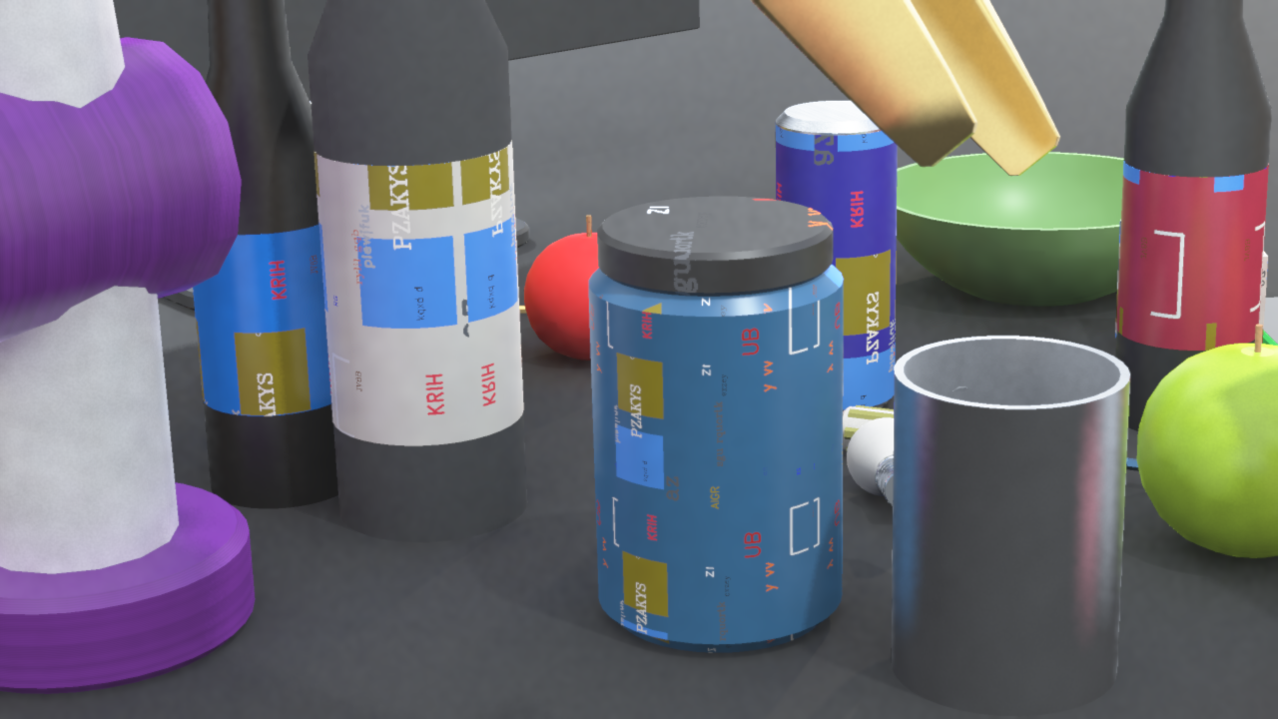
Prompt: Quick one: the bowl at (1015, 203) or the mug at (1007, 522), which is farther out from the camera?
Response: Seen from the camera, of the mug at (1007, 522) and the bowl at (1015, 203) the further one is the bowl.

Prompt: the depth at the jar at (718, 421)? In mm, please.
Response: In camera coordinates, the jar at (718, 421) has a depth of 749 mm.

Prompt: Is the point at (78, 574) more than 400 mm from where the picture was taken? Yes or no?
Response: Yes

Prompt: Where along the depth axis is the point at (1172, 468), counting from the camera? In mm, please.
Response: The depth of the point at (1172, 468) is 825 mm.

Prompt: How distant is the bowl at (1015, 203) from the jar at (718, 421)? In mm, please.
Response: The vector from the jar at (718, 421) to the bowl at (1015, 203) has a length of 552 mm.

Prompt: As seen in the photo, which lies farther from the camera: the point at (682, 648) or the point at (624, 160)?
Response: Of the point at (682, 648) and the point at (624, 160), the more remote from the camera is the point at (624, 160).

